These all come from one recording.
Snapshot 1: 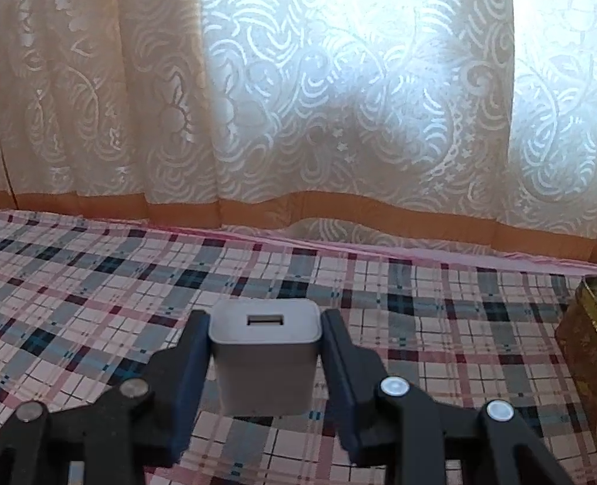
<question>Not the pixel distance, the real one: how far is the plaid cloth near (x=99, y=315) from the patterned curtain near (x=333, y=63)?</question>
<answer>The distance is about 295 millimeters.</answer>
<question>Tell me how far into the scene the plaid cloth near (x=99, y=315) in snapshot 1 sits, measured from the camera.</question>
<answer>I'd say 241 millimeters.</answer>
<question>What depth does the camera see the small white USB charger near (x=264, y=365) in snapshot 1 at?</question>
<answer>It's roughly 115 millimeters from the lens.</answer>
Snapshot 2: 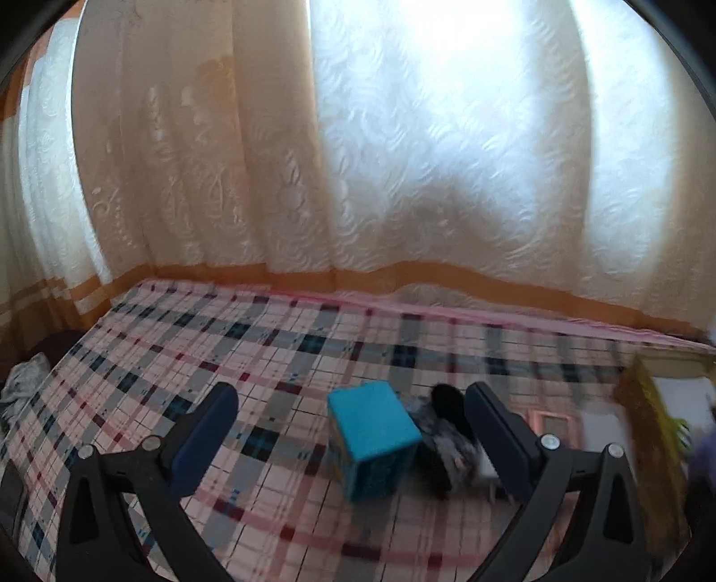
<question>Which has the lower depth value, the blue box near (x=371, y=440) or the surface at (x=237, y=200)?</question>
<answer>The blue box near (x=371, y=440) is closest.</answer>
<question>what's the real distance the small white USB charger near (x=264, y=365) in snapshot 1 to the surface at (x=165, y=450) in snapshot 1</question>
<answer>About 54 millimeters.</answer>
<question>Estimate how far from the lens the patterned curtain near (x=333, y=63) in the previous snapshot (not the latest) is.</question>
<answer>The patterned curtain near (x=333, y=63) in the previous snapshot (not the latest) sits about 299 millimeters away.</answer>
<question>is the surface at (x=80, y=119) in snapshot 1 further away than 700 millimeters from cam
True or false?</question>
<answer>false</answer>
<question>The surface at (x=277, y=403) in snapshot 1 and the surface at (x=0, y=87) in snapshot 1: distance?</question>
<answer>approx 454 millimeters</answer>
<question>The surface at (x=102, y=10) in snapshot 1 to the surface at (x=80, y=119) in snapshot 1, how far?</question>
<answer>Around 120 millimeters.</answer>
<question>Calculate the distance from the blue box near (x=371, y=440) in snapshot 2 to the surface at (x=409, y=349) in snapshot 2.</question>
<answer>Around 143 millimeters.</answer>
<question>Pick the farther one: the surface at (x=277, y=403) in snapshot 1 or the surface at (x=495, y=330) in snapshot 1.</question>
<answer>That would be the surface at (x=495, y=330) in snapshot 1.</answer>
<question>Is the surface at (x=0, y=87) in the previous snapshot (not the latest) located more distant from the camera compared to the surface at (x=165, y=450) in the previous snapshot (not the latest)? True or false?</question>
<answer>true</answer>
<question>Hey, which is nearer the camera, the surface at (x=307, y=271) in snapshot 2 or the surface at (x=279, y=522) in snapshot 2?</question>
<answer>The surface at (x=279, y=522) in snapshot 2.</answer>
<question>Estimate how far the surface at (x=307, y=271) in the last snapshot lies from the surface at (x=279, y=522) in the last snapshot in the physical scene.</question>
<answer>It's about 250 millimeters.</answer>
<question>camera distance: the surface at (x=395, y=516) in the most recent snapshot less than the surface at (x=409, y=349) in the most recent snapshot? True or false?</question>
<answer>true</answer>
